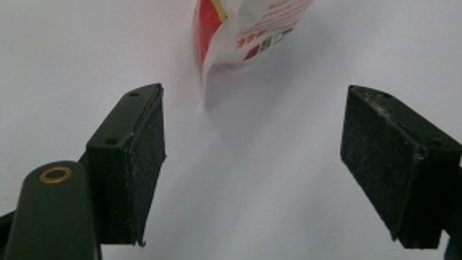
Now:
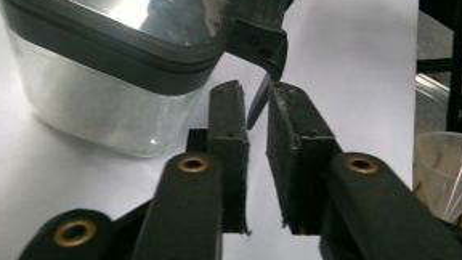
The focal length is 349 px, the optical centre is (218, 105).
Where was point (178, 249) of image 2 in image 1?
on the gripper
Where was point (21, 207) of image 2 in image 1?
out of view
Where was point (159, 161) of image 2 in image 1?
[407, 0]
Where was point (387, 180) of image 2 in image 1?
on the gripper
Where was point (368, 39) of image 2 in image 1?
out of view
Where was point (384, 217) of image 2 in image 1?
on the gripper
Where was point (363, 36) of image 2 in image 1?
out of view
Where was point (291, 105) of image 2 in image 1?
on the gripper
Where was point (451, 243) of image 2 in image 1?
on the gripper
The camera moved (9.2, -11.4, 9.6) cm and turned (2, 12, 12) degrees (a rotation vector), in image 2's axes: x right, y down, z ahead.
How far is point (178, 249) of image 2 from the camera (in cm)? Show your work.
Same point in image 1: it moves with the camera, so can't triangulate
Estimated depth ~ 5.3 cm
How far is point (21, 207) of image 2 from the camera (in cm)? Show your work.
Same point in image 1: out of view, so can't triangulate
Estimated depth ~ 14.5 cm
